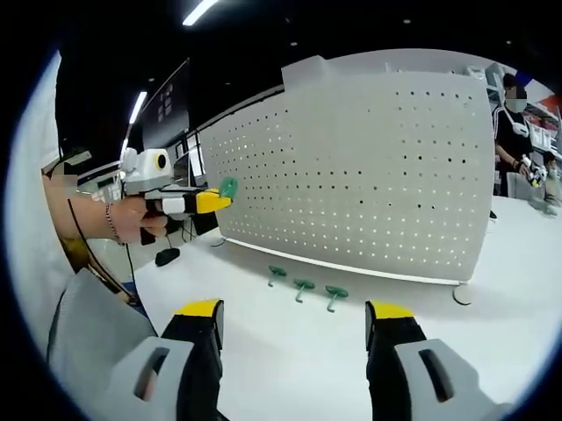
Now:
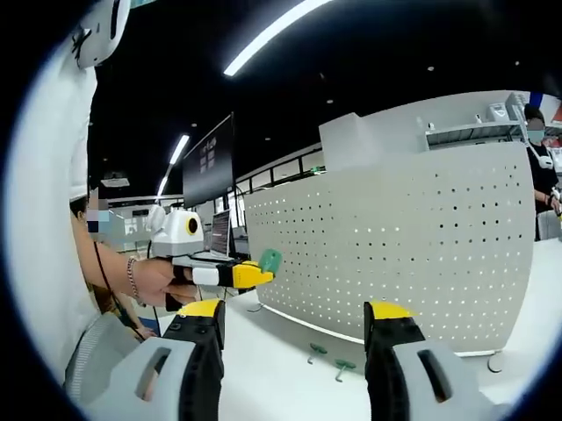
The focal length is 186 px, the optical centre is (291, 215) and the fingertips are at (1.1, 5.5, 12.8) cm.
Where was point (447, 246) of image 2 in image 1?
[408, 175]
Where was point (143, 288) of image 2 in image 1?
[120, 227]
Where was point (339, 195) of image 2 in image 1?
[298, 122]
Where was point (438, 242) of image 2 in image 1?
[399, 171]
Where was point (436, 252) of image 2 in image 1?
[398, 182]
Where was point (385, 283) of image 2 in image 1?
[348, 212]
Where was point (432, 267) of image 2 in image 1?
[395, 197]
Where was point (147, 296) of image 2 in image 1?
[125, 234]
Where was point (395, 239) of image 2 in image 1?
[356, 167]
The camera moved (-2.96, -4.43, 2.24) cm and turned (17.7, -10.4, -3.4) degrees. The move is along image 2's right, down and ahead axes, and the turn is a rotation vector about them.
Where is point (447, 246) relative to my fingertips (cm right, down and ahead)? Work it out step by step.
Match in image 1: (408, 175)
Lens distortion: too large to triangulate
Depth by eye: about 20.7 cm
Right of the camera: about 23.9 cm
Down from the camera: about 4.6 cm
Offset = (right, down, depth) - fingertips = (23.9, 4.6, 20.7) - (1.1, 5.5, 12.8) = (22.8, -0.9, 7.9) cm
Between the fingers? no
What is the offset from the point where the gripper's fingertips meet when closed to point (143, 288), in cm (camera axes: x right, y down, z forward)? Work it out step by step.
Match in image 1: (120, 227)
Lens distortion: too large to triangulate
Depth by eye: about 18.6 cm
Right of the camera: about -20.9 cm
Down from the camera: about 10.3 cm
Offset = (right, down, depth) - fingertips = (-20.9, 10.3, 18.6) - (1.1, 5.5, 12.8) = (-22.0, 4.8, 5.8) cm
Between the fingers? no
